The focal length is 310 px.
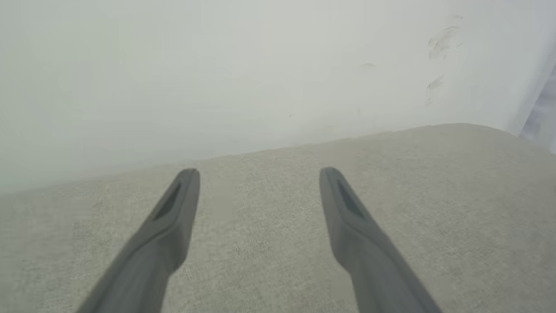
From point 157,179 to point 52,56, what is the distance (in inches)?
8.78

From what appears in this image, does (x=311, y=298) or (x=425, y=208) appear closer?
(x=311, y=298)

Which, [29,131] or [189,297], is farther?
[29,131]

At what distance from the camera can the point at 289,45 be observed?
509mm

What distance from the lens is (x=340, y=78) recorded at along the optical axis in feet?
1.92

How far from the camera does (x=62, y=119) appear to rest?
412mm

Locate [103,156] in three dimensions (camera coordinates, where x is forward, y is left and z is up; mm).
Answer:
(459, 269, 1)

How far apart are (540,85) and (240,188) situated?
0.98 metres

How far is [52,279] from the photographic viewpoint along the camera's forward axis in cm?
20.3

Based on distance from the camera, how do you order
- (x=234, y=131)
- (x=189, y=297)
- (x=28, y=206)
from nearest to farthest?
1. (x=189, y=297)
2. (x=28, y=206)
3. (x=234, y=131)

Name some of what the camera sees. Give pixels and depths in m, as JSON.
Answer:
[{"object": "white wall", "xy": [185, 34], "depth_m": 0.430}]

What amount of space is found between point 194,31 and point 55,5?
171mm

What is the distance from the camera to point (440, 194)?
0.33 metres

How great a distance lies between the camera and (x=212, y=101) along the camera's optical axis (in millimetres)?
497

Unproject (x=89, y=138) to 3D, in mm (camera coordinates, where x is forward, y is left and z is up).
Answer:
(439, 278, 26)

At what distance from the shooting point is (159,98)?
45.7 cm

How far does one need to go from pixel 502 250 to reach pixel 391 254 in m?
0.26

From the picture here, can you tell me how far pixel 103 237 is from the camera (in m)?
0.24
